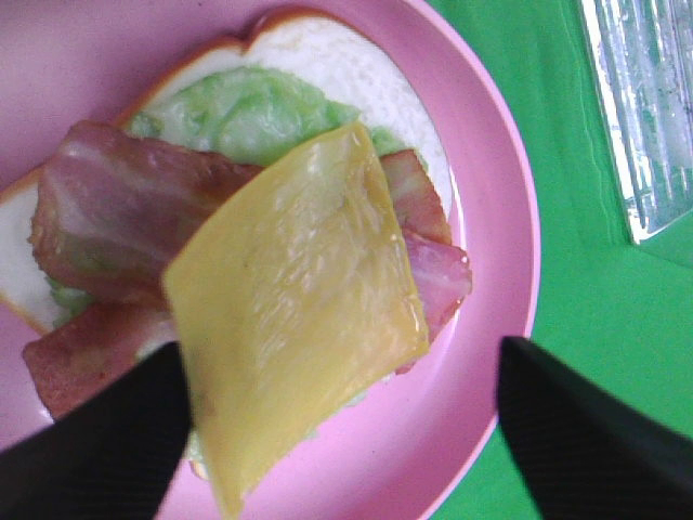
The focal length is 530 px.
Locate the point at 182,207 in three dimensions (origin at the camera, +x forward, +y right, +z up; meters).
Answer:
(0.141, -0.043, 0.008)

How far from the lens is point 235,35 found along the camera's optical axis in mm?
161

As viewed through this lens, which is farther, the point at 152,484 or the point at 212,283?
the point at 212,283

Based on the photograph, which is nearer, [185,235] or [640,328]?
[185,235]

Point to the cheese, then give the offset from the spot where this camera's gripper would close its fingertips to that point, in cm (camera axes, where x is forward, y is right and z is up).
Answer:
(299,314), offset (2.3, -1.2, 1.1)

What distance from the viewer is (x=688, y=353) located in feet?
0.98

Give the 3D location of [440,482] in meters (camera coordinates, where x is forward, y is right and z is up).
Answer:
(0.199, 0.035, -0.091)

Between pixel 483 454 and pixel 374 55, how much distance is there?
18.6 centimetres

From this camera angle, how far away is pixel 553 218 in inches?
9.42

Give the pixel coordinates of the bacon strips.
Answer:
(119,211)

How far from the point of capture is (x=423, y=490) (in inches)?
7.84

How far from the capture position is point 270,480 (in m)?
0.20

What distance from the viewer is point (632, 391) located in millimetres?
285

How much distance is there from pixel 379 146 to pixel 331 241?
0.04m

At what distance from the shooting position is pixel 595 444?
0.08 meters

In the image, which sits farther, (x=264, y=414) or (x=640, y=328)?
(x=640, y=328)

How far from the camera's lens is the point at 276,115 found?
152 mm

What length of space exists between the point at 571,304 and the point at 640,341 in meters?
0.06

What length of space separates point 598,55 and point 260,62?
6.08 inches

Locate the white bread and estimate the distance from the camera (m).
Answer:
(341,66), 0.161 m
